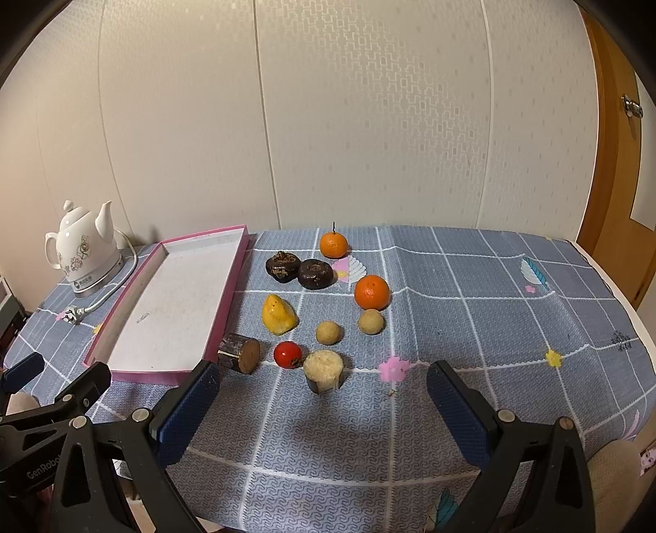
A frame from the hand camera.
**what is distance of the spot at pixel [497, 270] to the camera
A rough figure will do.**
The spot at pixel [497, 270] sits about 32cm away.

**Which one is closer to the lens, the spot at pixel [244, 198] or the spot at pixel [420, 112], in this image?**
The spot at pixel [420, 112] is closer to the camera.

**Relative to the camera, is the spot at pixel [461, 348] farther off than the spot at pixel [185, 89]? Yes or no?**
no

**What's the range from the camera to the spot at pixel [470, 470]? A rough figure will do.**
That's 13cm.

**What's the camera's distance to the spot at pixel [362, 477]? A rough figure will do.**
The depth is 14cm.

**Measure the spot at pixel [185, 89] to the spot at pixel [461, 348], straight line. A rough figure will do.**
The distance is about 57cm.

